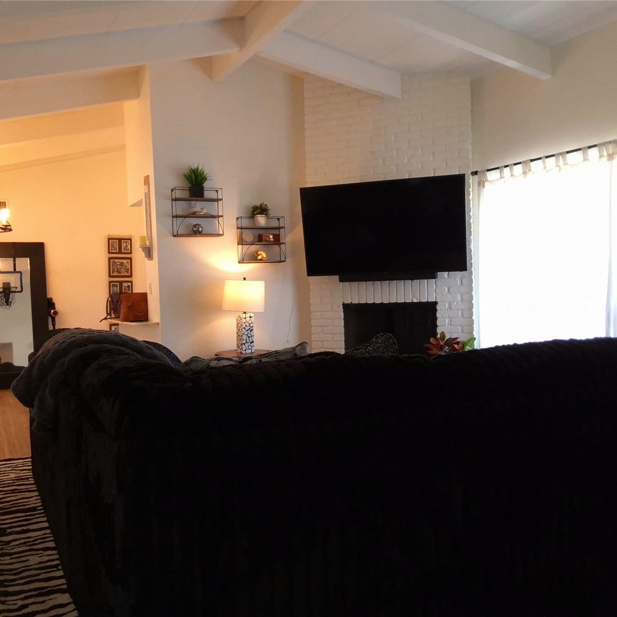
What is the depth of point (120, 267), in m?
8.591
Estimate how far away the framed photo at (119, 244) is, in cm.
898.9
